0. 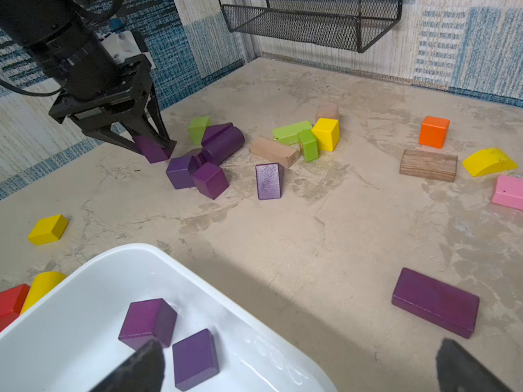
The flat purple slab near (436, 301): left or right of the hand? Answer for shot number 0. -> right
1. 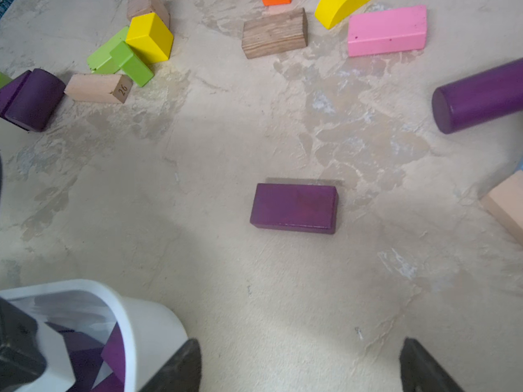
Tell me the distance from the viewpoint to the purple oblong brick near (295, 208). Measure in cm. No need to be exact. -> 19 cm
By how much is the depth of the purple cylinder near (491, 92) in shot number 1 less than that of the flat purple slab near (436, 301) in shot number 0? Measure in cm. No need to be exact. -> 5 cm
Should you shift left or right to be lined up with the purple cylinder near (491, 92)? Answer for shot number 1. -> right
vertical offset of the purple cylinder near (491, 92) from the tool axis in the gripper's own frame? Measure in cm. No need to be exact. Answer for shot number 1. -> 7 cm up
